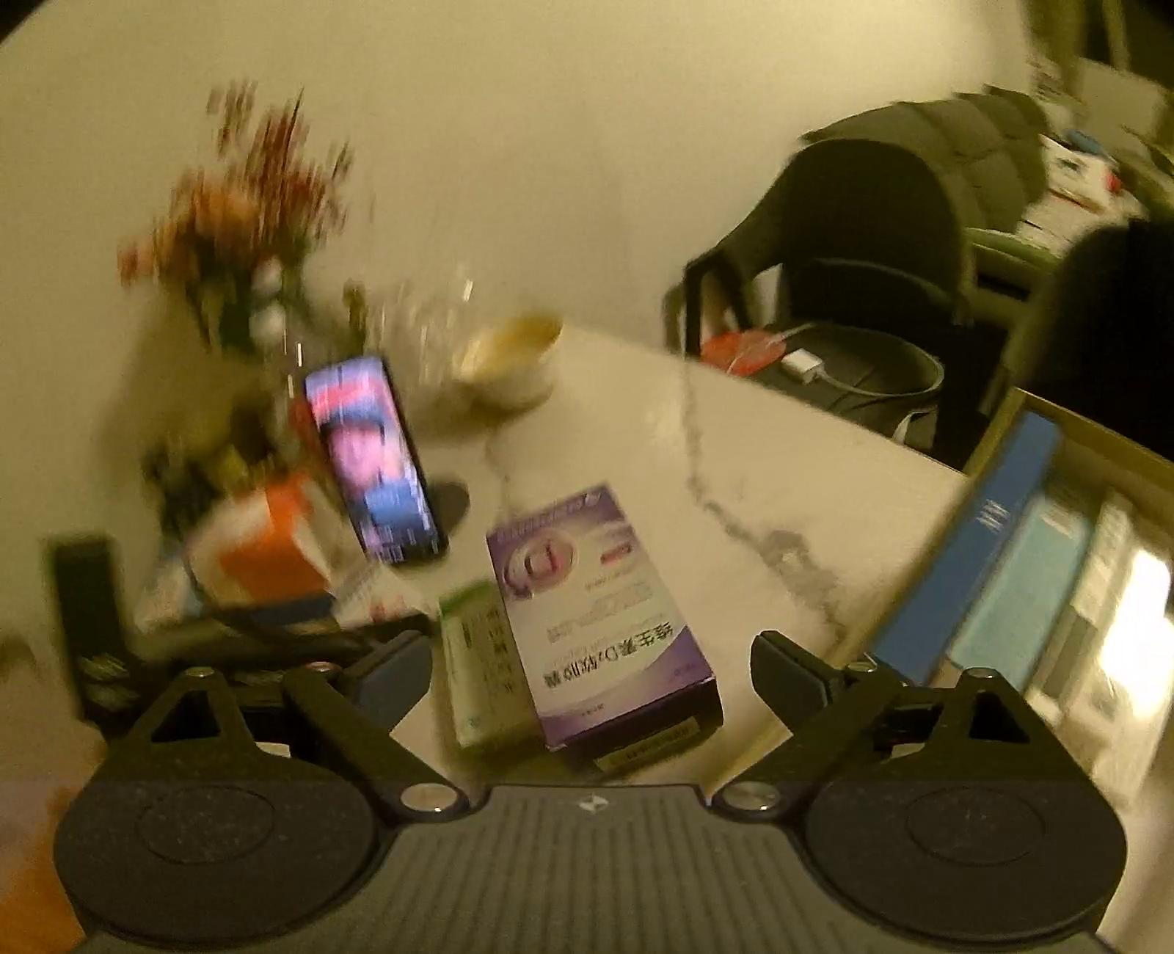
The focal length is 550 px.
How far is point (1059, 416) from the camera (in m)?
0.202
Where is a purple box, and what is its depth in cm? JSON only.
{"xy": [602, 617], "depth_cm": 24.0}
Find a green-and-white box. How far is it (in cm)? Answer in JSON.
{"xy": [478, 668], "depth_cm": 29.3}
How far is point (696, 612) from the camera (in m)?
0.298
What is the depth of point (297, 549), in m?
0.383
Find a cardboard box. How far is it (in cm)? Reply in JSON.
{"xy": [1006, 418], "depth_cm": 21.3}
